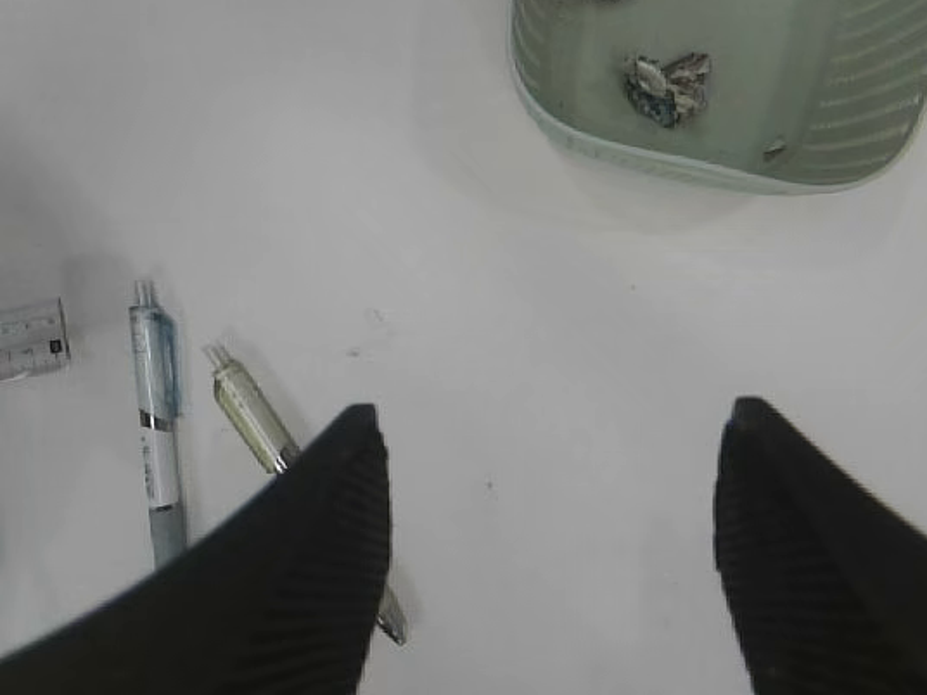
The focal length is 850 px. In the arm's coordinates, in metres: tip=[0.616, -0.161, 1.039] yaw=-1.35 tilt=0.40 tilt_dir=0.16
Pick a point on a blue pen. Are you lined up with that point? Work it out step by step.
Blue pen: pixel (158, 419)
Spot straight below the gripper: (523, 290)
Error right in the picture ≈ -0.153 m
Error up in the picture ≈ -0.051 m
Picture right, in the arm's axes = (cos(yaw), sin(yaw)) = (cos(-1.35), sin(-1.35)) = (0.219, -0.976)
Picture up, in the arm's axes = (-sin(yaw), cos(yaw)) = (0.976, 0.219)
Move = error right × picture right + error up × picture up = -0.153 × (0.219, -0.976) + (-0.051) × (0.976, 0.219) = (-0.083, 0.138) m
Goal = tip + move = (0.616, -0.161) + (-0.083, 0.138) = (0.533, -0.023) m
Distance to move = √((-0.083)² + 0.138²) = 0.161 m
Lined up (within 0.02 m)? 0.161 ≥ 0.02, so no
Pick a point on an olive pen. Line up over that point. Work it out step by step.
Olive pen: pixel (262, 419)
Spot straight below the gripper: (523, 290)
Error right in the picture ≈ -0.111 m
Error up in the picture ≈ -0.051 m
Picture right, in the arm's axes = (cos(yaw), sin(yaw)) = (cos(-1.35), sin(-1.35)) = (0.219, -0.976)
Picture up, in the arm's axes = (-sin(yaw), cos(yaw)) = (0.976, 0.219)
Move = error right × picture right + error up × picture up = -0.111 × (0.219, -0.976) + (-0.051) × (0.976, 0.219) = (-0.074, 0.097) m
Goal = tip + move = (0.616, -0.161) + (-0.074, 0.097) = (0.542, -0.064) m
Distance to move = √((-0.074)² + 0.097²) = 0.122 m
Lined up to begin with (within 0.02 m)? 0.122 ≥ 0.02, so no
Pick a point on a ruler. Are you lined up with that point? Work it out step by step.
Ruler: pixel (31, 341)
Spot straight below the gripper: (523, 290)
Error right in the picture ≈ -0.208 m
Error up in the picture ≈ -0.018 m
Picture right, in the arm's axes = (cos(yaw), sin(yaw)) = (cos(-1.35), sin(-1.35)) = (0.219, -0.976)
Picture up, in the arm's axes = (-sin(yaw), cos(yaw)) = (0.976, 0.219)
Move = error right × picture right + error up × picture up = -0.208 × (0.219, -0.976) + (-0.018) × (0.976, 0.219) = (-0.063, 0.199) m
Goal = tip + move = (0.616, -0.161) + (-0.063, 0.199) = (0.553, 0.038) m
Distance to move = √((-0.063)² + 0.199²) = 0.209 m
Lined up (within 0.02 m)? 0.209 ≥ 0.02, so no
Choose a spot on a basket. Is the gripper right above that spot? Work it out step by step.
Basket: pixel (900, 57)
Spot straight below the gripper: (523, 290)
Error right in the picture ≈ 0.144 m
Error up in the picture ≈ 0.092 m
Picture right, in the arm's axes = (cos(yaw), sin(yaw)) = (cos(-1.35), sin(-1.35)) = (0.219, -0.976)
Picture up, in the arm's axes = (-sin(yaw), cos(yaw)) = (0.976, 0.219)
Move = error right × picture right + error up × picture up = 0.144 × (0.219, -0.976) + 0.092 × (0.976, 0.219) = (0.121, -0.120) m
Goal = tip + move = (0.616, -0.161) + (0.121, -0.120) = (0.737, -0.281) m
Distance to move = √(0.121² + (-0.120)²) = 0.170 m
Lined up (within 0.02 m)? 0.170 ≥ 0.02, so no
